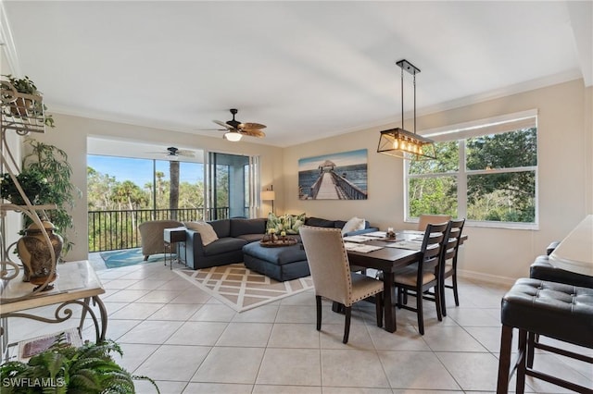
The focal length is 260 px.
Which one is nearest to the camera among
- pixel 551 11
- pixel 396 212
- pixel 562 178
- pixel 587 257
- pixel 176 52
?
pixel 587 257

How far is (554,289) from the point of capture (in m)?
1.51

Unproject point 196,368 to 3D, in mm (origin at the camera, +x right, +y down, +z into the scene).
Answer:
(-709, 1223, 1878)

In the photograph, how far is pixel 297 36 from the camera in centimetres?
237

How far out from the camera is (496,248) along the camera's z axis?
11.9 feet

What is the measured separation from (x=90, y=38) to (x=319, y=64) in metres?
2.17

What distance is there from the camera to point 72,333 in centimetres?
142

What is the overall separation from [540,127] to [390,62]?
2183 millimetres

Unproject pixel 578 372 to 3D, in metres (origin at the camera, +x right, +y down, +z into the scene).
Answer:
(1.94, 1.20, 1.81)

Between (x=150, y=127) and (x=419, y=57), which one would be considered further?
(x=150, y=127)

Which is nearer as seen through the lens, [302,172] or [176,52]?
[176,52]

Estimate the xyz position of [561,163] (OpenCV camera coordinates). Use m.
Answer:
(3.17, -0.41, 3.17)

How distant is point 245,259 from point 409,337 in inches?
111

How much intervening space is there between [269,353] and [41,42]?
3438mm

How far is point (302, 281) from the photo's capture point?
12.3 feet

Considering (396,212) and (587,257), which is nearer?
(587,257)

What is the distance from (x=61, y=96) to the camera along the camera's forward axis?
3.77 metres

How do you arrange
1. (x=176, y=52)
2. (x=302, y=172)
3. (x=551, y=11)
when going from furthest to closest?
(x=302, y=172)
(x=176, y=52)
(x=551, y=11)

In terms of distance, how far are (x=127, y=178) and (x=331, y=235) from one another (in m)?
7.21

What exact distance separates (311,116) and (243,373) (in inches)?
158

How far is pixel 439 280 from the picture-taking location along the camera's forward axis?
8.46 feet

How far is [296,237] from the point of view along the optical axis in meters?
5.05

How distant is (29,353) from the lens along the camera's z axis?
1157 mm
